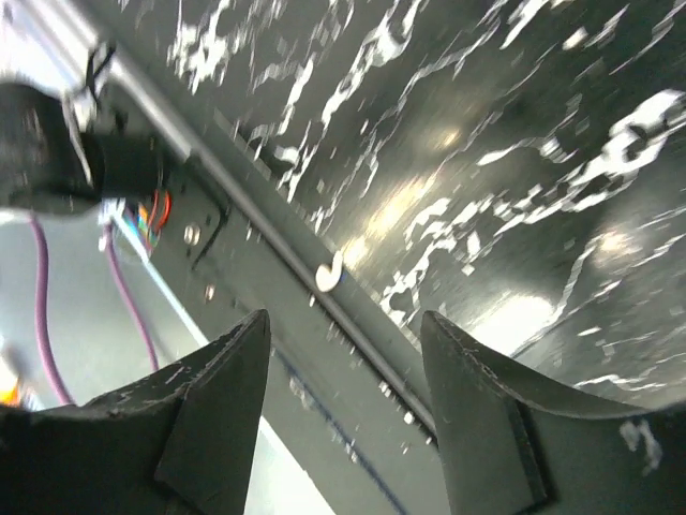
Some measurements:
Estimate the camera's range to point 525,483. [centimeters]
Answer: About 6 centimeters.
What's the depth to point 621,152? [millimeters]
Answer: About 225 millimeters.
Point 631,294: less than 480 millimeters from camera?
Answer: Yep.
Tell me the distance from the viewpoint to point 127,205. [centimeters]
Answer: About 43 centimeters.
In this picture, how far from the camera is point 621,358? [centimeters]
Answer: About 24 centimeters.
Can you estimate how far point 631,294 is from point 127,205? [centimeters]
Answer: About 44 centimeters.
